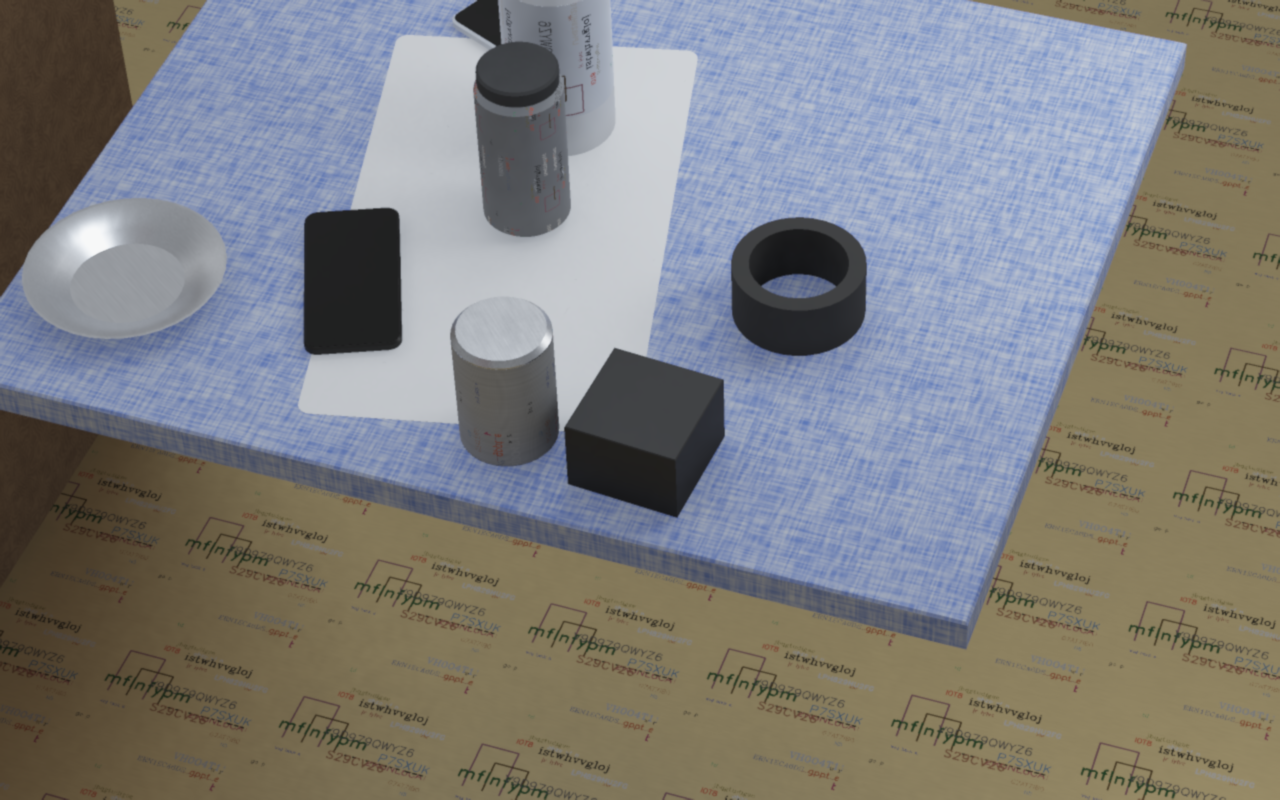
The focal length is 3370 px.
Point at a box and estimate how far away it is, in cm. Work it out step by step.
Position in the image: (645, 432)
Opposite edges: (575, 410), (714, 453)
Apparent size = √((714 − 575)² + (453 − 410)²) = 145 px
True size ≈ 11.0 cm
Distance from the camera = focal length × true size / apparent size = 3370 × 11.0 / 145 = 255.7 cm
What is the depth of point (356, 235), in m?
2.65
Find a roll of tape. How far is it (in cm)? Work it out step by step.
Position in the image: (798, 257)
Opposite edges: (731, 286), (865, 286)
Apparent size = 865 − 731 = 134 px
True size ≈ 10.1 cm
Distance from the camera = focal length × true size / apparent size = 3370 × 10.1 / 134 = 254.0 cm
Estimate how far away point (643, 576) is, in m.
3.25
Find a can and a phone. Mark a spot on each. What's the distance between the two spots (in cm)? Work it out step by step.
Can: pixel (505, 381), depth ≈ 240.9 cm
Phone: pixel (352, 281), depth ≈ 260.9 cm
Gap in the image plane ≈ 14.9 cm
Depth gap = 260.9 − 240.9 = 20.0 cm
Straight-line distance = √(gap in the image plane² + depth gap²) = √(14.9² + 20.0²) = 24.9 cm
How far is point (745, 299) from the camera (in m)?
2.54
